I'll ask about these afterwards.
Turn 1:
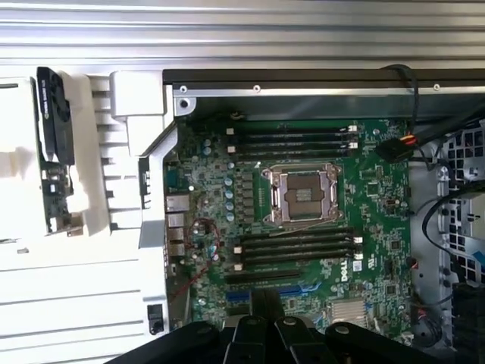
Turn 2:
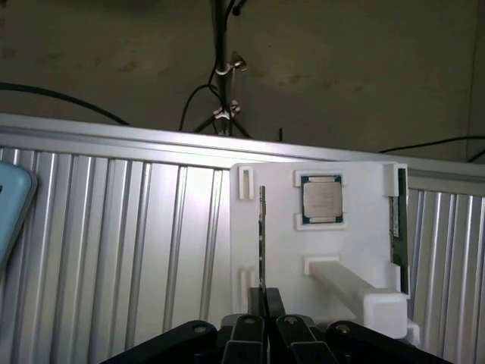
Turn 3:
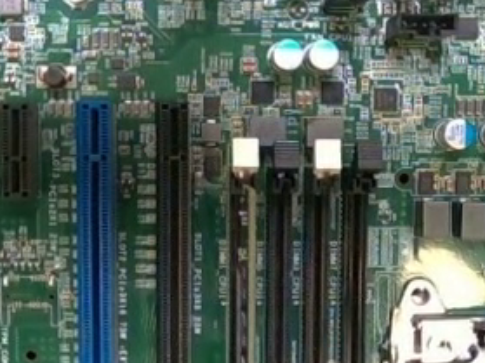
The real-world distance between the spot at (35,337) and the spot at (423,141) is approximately 4.7 inches.
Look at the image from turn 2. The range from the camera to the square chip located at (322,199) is 12.6 inches.
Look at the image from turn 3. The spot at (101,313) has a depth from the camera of 7.2 inches.
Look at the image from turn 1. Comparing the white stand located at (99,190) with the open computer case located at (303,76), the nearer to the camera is the open computer case.
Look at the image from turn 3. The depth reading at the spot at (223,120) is 7.4 inches.
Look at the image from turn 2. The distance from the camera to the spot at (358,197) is 13.1 inches.
